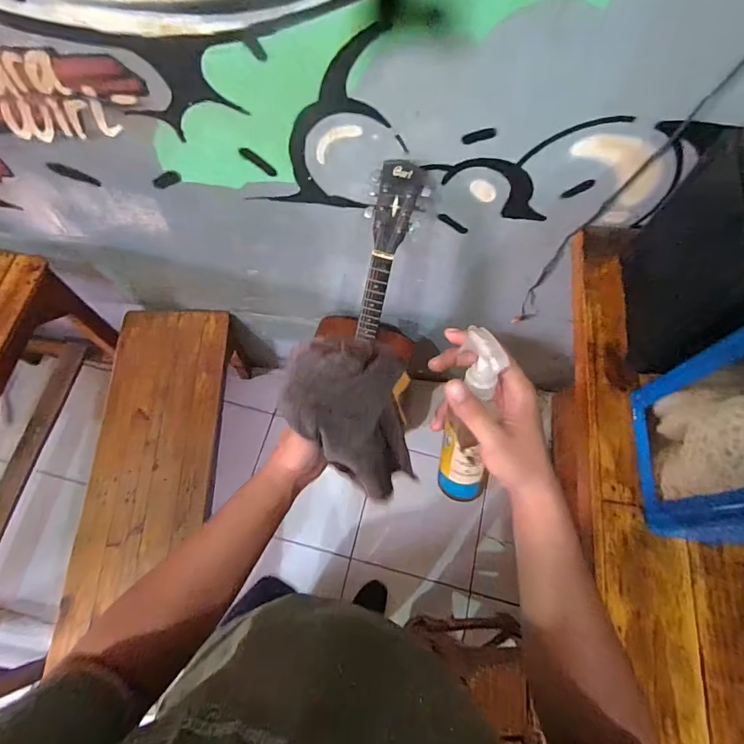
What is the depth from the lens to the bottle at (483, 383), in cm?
40.1
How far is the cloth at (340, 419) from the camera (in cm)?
47.3
